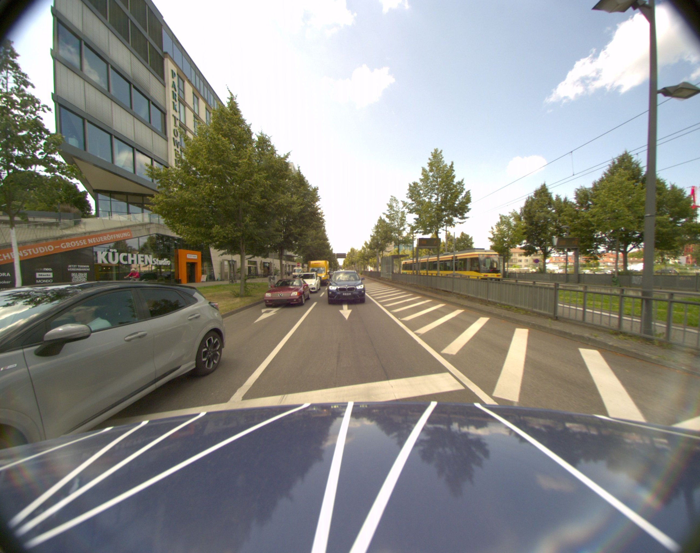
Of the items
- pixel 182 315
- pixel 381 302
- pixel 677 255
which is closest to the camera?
pixel 182 315

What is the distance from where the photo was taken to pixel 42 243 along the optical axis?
52.5 feet

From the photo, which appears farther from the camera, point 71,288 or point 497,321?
point 71,288

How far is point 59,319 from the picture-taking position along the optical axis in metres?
2.34

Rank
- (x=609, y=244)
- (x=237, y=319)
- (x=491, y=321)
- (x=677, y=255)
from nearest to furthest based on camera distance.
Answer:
(x=491, y=321) → (x=237, y=319) → (x=609, y=244) → (x=677, y=255)

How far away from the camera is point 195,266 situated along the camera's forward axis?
31605 millimetres

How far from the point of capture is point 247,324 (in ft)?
27.4

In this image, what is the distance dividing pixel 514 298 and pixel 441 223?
7.29 metres

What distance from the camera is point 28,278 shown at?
1532cm

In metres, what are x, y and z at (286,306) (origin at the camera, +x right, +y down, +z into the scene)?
(-2.90, 1.24, 11.06)

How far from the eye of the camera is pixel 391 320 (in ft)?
26.8

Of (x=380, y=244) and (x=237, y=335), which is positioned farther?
(x=380, y=244)

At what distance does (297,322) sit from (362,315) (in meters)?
2.38

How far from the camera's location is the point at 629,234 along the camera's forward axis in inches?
972

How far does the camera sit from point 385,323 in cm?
783

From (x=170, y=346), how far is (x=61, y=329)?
1092mm

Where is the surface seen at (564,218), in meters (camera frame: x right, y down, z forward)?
(26.88, -7.69, 30.95)

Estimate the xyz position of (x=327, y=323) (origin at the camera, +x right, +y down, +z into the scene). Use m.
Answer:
(-0.81, 1.45, 8.17)

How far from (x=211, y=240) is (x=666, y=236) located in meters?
38.9

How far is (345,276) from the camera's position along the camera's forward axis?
1239cm

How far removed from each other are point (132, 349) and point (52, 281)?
74.1 feet

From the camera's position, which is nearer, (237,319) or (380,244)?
(237,319)

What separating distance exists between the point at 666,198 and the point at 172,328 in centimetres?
3639
